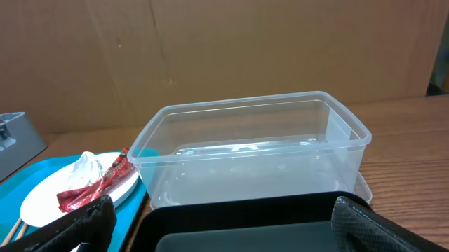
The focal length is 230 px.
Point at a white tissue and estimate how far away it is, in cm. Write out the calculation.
Position in the image: (88, 171)
Endpoints: (73, 165), (94, 181)
Size in the image = √((94 - 73)² + (181 - 165)²) = 26 px
True size ≈ 4.4 cm
Depth = focal length · true size / size in the image = 230 · 4.4 / 26 = 38.9 cm
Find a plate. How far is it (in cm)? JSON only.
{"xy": [41, 212], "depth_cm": 35.7}
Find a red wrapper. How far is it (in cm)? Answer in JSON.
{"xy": [75, 198], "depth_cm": 35.4}
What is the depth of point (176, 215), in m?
0.295
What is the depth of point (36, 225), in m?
0.323
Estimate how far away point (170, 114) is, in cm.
44.1
